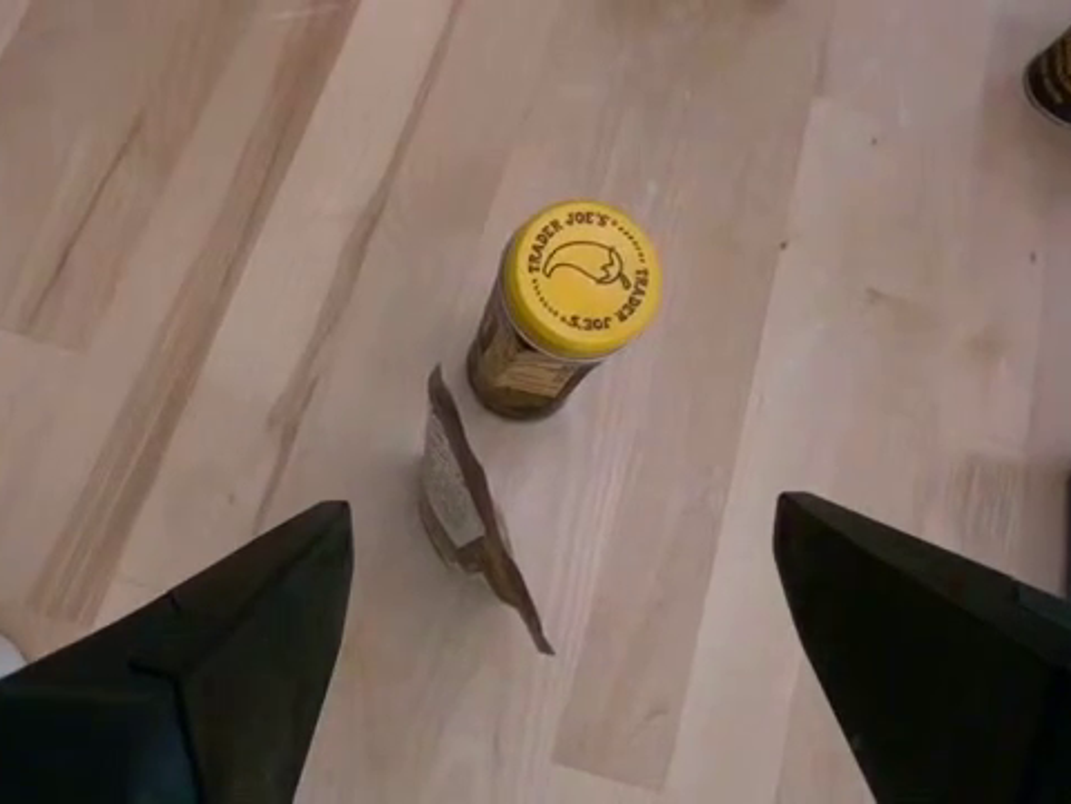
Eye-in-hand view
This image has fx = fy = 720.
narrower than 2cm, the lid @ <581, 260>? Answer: No
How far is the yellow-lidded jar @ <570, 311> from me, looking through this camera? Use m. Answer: ~0.216m
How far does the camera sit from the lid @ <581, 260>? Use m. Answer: ~0.220m
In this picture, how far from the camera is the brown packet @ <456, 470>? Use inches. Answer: ~8.0in
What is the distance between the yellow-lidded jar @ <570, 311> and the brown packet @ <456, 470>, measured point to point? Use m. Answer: ~0.058m
